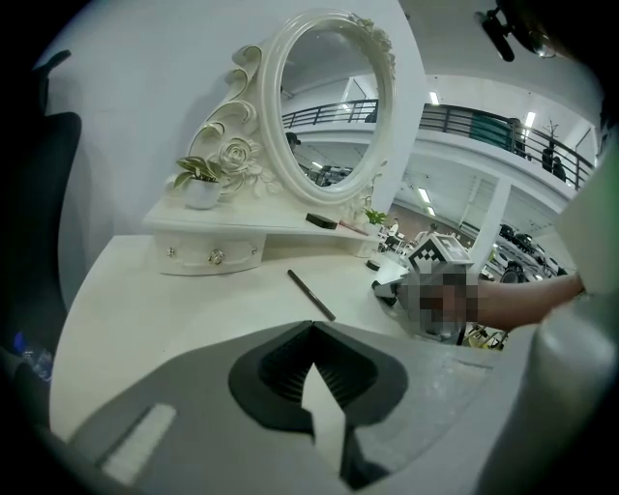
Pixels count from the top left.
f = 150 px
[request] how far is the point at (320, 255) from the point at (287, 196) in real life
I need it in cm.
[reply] 19.3 centimetres
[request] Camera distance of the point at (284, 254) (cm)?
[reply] 36.2 centimetres
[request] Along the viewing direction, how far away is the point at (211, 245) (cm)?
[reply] 18.3 centimetres
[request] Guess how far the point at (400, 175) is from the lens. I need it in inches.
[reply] 30.0 inches
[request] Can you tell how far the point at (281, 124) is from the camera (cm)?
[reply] 24.6 centimetres
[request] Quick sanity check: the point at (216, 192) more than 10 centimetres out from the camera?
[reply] yes
